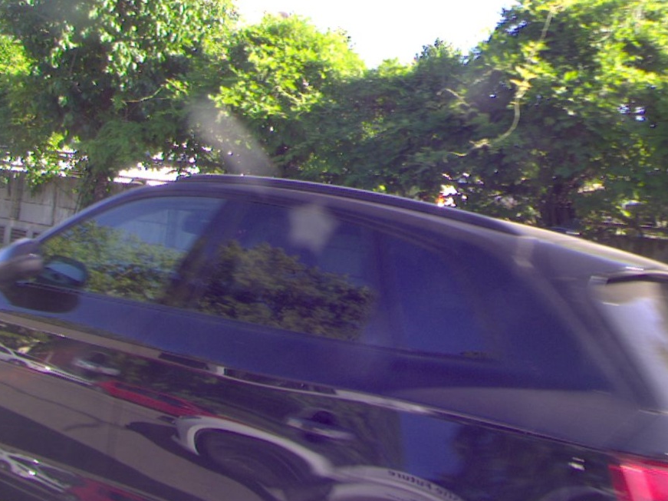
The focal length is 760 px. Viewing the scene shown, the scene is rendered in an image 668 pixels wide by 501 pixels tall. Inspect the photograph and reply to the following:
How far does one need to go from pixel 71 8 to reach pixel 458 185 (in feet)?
21.7

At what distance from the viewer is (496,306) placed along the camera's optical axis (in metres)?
2.09

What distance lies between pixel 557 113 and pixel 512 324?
6558 mm

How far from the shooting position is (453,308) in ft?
7.12

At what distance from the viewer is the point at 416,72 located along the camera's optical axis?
10558 millimetres

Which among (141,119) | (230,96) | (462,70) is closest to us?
(462,70)

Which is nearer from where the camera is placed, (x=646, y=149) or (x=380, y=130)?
(x=646, y=149)

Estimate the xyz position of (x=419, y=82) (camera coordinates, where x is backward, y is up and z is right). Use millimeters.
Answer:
(-10571, 2280, 1219)

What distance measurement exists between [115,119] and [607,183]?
8.45 metres

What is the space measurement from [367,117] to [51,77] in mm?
5131

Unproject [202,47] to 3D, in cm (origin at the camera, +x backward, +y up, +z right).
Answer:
(-1264, 321, -214)

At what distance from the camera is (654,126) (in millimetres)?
8454

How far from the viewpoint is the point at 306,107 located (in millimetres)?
10775

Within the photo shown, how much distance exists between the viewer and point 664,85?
736cm

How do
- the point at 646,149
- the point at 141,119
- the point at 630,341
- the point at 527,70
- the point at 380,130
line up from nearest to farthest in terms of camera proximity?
1. the point at 630,341
2. the point at 527,70
3. the point at 646,149
4. the point at 380,130
5. the point at 141,119

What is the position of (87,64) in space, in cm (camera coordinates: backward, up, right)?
(-1305, 302, -409)

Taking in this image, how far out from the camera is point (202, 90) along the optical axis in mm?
11776

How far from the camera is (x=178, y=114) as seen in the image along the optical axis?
11.5 m

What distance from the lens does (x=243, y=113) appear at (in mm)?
11119

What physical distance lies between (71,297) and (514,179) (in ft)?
21.1

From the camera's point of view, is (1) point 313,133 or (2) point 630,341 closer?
(2) point 630,341

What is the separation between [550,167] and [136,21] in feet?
22.8

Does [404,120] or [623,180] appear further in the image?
[404,120]
